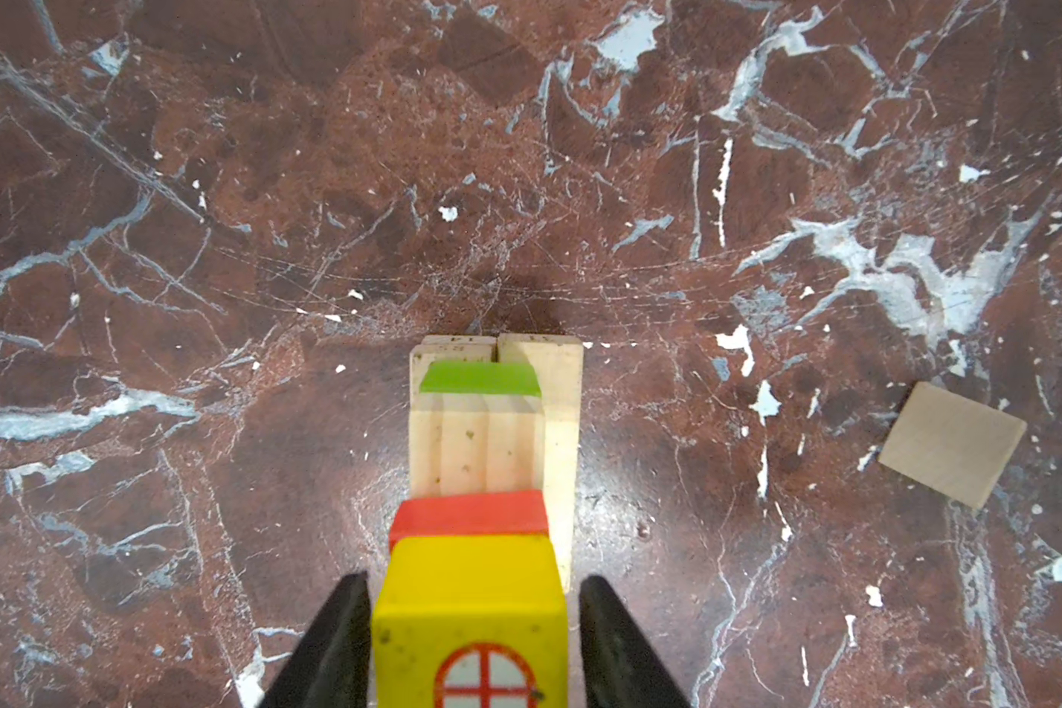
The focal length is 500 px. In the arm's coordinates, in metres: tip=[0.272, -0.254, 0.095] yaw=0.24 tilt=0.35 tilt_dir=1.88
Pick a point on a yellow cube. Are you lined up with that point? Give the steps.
Yellow cube: at (471, 610)
Going straight down, the gripper lands at: (476, 612)
Offset right in the image ~ 0.000 m
Offset up in the image ~ 0.013 m
Image right, in the arm's axes = (cos(yaw), sin(yaw)) = (cos(0.24), sin(0.24)) = (0.971, 0.238)
Image up, in the arm's axes = (-sin(yaw), cos(yaw)) = (-0.238, 0.971)
Move = offset right * image right + offset up * image up = 0.000 * (0.971, 0.238) + 0.013 * (-0.238, 0.971) = (-0.003, 0.013) m
Goal = tip + move = (0.272, -0.254) + (-0.003, 0.013) = (0.269, -0.241) m
Length of the move = sqrt((-0.003)**2 + 0.013**2) = 0.013 m
Lined up (within 0.02 m)? 0.013 < 0.02, so yes
